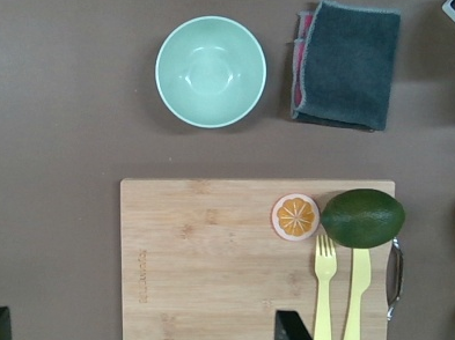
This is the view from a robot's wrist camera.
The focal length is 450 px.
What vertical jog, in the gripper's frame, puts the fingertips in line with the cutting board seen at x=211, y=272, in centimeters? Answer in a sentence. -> The gripper's vertical error to the cutting board seen at x=211, y=272, expressed in its own frame, is 12 centimeters down.
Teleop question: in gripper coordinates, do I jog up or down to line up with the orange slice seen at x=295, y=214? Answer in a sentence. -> To aim directly at the orange slice seen at x=295, y=214, the end effector must shift, in its own frame, down.
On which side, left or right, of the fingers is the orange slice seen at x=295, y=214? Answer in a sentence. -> To reach the orange slice seen at x=295, y=214, the hand has to go right.
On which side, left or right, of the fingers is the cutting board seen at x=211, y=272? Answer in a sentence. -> To reach the cutting board seen at x=211, y=272, the hand has to go right.
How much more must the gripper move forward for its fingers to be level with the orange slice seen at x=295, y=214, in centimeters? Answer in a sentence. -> The fingertips would come level with the orange slice seen at x=295, y=214 after a forward move of 36 centimeters.
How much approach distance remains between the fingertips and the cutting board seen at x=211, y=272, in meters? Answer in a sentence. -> Ignoring sideways offset, the cutting board seen at x=211, y=272 is ahead of the fingertips along the gripper's pointing direction by 0.37 meters.
